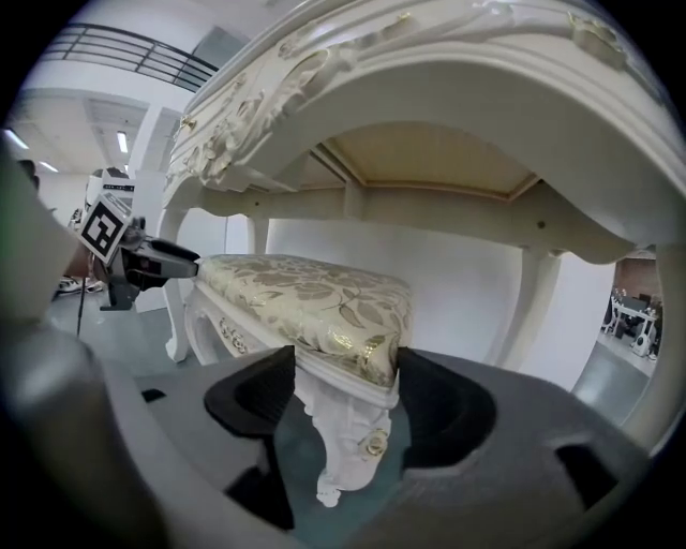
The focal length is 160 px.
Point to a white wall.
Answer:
[428,268]

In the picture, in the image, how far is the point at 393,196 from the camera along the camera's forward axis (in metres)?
0.402

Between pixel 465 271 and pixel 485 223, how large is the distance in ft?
0.441

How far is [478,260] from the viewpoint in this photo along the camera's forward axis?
1.162 feet

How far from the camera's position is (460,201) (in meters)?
0.332

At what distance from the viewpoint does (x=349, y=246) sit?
52.3cm

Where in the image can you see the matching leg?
(343, 451)

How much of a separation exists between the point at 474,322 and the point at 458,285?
117mm

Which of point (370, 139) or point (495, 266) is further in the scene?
point (495, 266)

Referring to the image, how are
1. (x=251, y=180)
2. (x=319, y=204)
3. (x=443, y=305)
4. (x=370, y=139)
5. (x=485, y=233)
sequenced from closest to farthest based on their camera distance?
(x=251, y=180) → (x=370, y=139) → (x=485, y=233) → (x=443, y=305) → (x=319, y=204)

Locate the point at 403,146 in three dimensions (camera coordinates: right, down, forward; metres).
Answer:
(0.086, -0.183, 0.197)

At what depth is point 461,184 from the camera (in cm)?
27.6

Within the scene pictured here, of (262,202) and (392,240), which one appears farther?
(262,202)

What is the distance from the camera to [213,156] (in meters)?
0.102

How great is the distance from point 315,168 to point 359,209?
0.515 feet

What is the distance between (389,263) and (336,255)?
7.30 inches

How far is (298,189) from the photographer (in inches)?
8.09

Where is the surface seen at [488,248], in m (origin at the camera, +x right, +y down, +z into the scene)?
(0.373, -0.057, 0.338)

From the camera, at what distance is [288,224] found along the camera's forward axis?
0.644m
